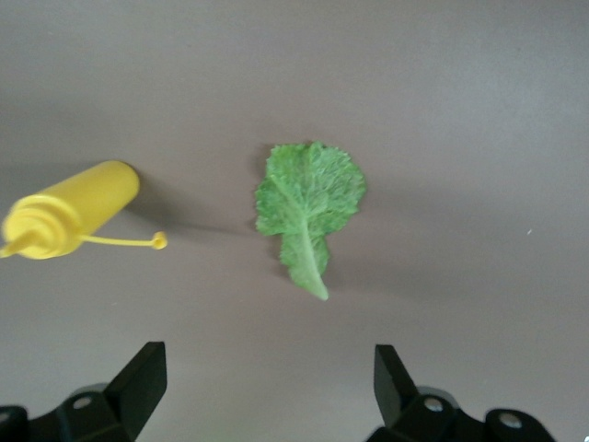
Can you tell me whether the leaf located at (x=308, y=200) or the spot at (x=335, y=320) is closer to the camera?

The leaf located at (x=308, y=200).

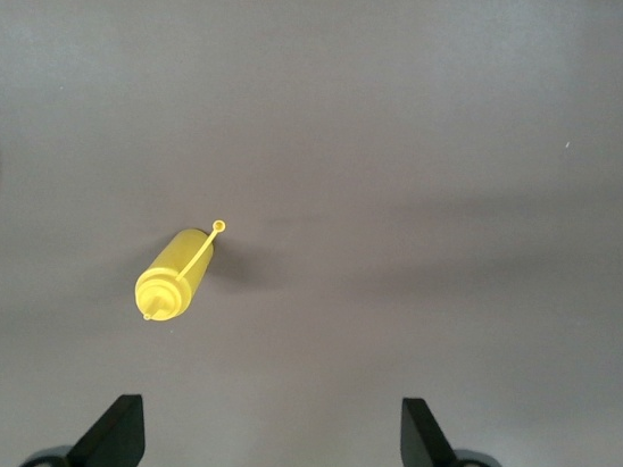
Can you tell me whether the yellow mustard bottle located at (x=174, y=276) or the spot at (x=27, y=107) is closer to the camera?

The yellow mustard bottle located at (x=174, y=276).

